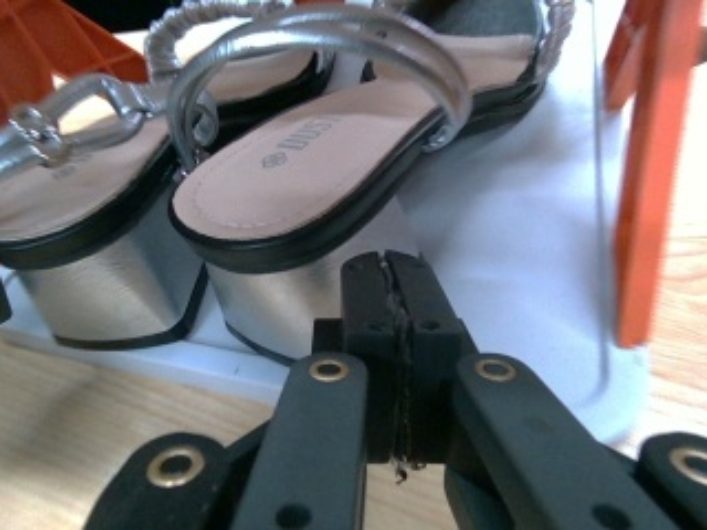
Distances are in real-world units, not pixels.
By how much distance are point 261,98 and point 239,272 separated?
140 mm

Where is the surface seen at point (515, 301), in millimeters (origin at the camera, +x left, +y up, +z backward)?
(-48, -11, -143)

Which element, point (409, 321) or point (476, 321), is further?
point (476, 321)

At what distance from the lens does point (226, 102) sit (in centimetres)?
22.2

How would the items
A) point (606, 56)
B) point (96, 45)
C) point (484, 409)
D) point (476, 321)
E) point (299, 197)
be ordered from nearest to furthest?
1. point (484, 409)
2. point (299, 197)
3. point (476, 321)
4. point (606, 56)
5. point (96, 45)

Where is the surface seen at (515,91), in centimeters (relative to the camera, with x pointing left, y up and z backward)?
(-6.3, 6.7, -18.7)

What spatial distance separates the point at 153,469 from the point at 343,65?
247 mm

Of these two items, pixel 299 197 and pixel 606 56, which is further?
pixel 606 56

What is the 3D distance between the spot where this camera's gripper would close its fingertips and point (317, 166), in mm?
35

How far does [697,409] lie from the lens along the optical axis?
12.3 cm

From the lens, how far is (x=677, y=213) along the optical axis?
16.4 centimetres

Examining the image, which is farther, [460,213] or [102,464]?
[460,213]

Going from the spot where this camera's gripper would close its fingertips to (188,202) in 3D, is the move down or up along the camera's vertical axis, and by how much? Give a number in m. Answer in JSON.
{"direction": "up", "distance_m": 0.022}

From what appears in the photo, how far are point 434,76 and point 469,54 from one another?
103mm

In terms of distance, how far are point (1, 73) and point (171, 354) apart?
142 mm

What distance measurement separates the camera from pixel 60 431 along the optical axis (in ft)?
0.507

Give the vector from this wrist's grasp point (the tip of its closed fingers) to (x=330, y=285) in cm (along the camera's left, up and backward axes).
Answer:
(1.1, 0.2, 1.5)

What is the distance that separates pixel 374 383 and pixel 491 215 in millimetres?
109

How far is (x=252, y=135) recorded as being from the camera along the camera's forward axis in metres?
0.130

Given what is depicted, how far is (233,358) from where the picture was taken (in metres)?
0.148

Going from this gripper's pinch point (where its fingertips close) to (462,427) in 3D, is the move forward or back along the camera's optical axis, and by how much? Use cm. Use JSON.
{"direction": "back", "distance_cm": 4.1}

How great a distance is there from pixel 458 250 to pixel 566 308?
0.125 ft

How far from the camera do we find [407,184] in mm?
187

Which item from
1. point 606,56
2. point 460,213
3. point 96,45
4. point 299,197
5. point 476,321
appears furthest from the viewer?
point 96,45

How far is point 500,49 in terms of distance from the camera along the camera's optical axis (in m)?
0.208

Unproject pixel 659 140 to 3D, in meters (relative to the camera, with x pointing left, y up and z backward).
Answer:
(-0.070, 0.029, -0.112)

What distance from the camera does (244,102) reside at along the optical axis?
0.731 ft
